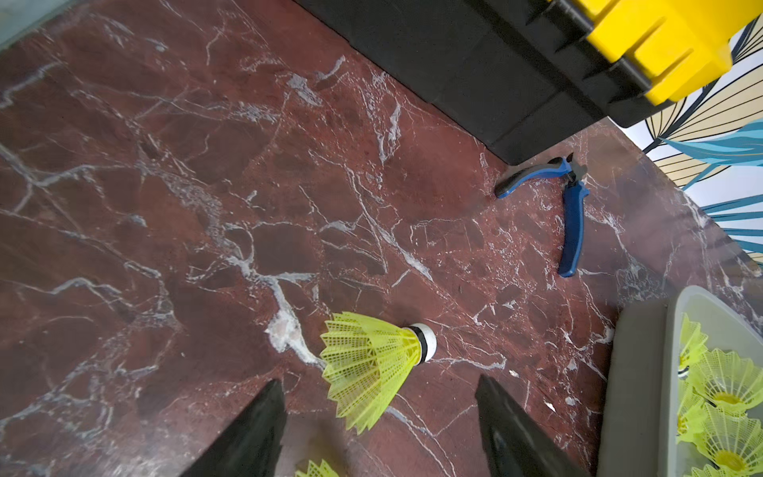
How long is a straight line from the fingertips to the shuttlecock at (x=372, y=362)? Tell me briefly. 3.3 inches.
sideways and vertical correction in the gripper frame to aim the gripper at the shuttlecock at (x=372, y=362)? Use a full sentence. It's 0.2 inches to the left and 2.4 inches down in the gripper's frame.
